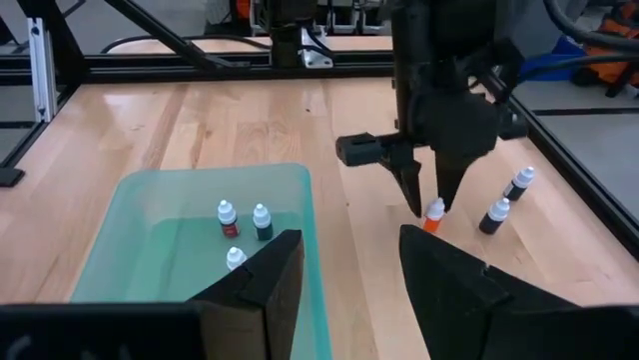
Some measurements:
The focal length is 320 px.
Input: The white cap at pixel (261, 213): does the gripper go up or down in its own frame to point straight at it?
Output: Down.
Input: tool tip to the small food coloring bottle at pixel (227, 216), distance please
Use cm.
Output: Around 24.1 centimetres.
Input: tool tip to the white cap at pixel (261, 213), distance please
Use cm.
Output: Around 22.6 centimetres.
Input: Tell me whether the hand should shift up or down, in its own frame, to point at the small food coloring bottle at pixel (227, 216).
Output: Down.
